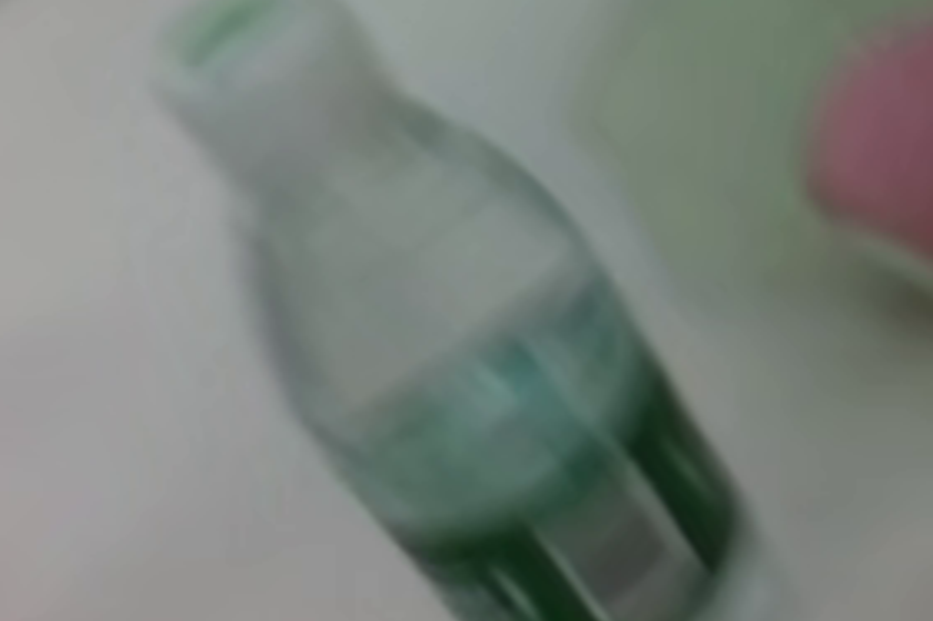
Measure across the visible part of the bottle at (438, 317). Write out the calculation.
Physical size ≈ 5.8 cm
Opposite edges: (294, 414), (576, 226)
Apparent size = √((576 - 294)² + (414 - 226)²) = 339 px
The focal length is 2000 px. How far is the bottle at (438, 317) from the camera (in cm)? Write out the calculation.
Distance from the camera = focal length × physical size / apparent size = 2000 × 5.8 / 339 = 34.2 cm
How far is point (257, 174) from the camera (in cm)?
32.5
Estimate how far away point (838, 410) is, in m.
0.46
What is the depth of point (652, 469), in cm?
36.4
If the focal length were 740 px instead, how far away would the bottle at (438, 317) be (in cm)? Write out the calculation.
Distance from the camera = focal length × physical size / apparent size = 740 × 5.8 / 339 = 12.7 cm
